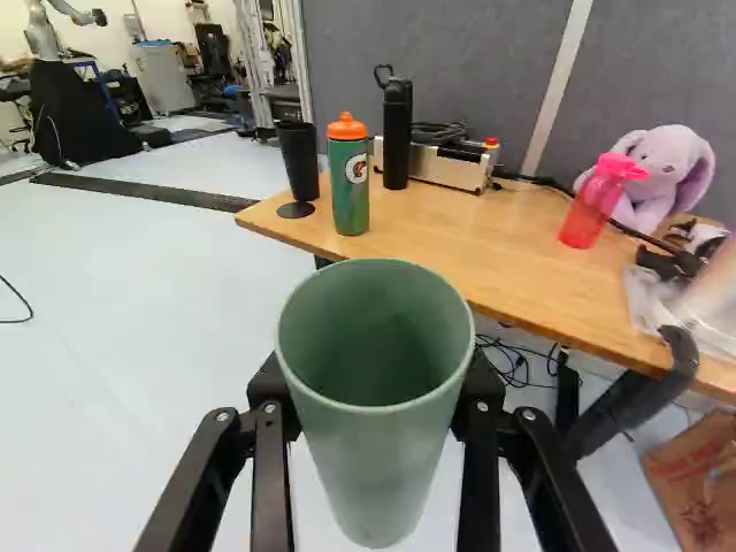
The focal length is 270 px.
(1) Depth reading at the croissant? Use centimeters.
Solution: No croissant in this image.
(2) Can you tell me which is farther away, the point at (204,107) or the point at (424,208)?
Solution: The point at (204,107).
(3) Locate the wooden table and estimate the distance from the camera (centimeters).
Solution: (460,252), 52.6 cm
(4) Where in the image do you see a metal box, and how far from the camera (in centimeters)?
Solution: (443,165), 74.0 cm
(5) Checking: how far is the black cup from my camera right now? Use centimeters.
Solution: 60.9 cm.
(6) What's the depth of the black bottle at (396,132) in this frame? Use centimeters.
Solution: 66.6 cm.
